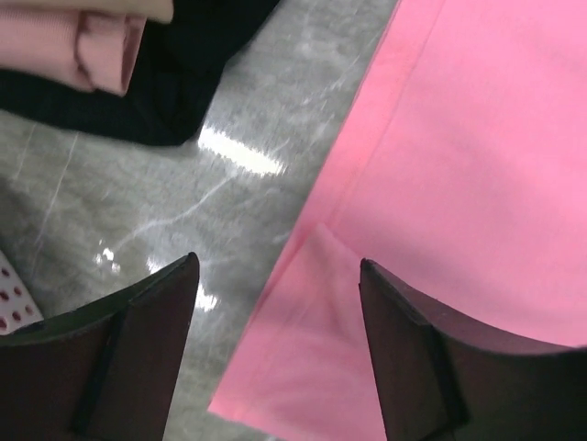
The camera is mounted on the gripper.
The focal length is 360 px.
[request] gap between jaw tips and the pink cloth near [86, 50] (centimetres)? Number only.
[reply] 11.2
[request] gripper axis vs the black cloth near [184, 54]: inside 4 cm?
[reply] No.
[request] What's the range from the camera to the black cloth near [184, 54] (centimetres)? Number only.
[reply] 17.3
